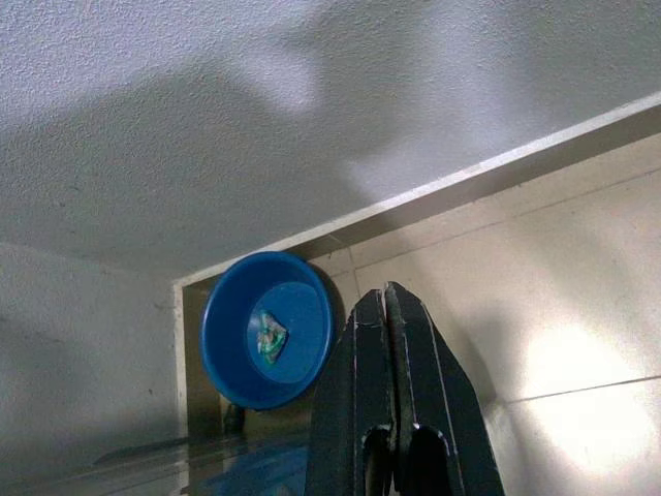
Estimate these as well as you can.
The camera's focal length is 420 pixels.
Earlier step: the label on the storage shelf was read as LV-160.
- Along the viewing direction, how far away is the blue basin at (270, 329) in cm? Answer in a sentence.
- It's roughly 84.4cm from the lens.
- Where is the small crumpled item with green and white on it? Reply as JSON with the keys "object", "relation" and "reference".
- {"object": "small crumpled green and white item", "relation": "in", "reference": "blue basin"}
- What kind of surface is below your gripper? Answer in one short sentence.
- It is a pale tiled floor beside the walls of a room.
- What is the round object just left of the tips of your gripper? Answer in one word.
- Basin
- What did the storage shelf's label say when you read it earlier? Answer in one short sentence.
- The storage shelf's label said LV-160.
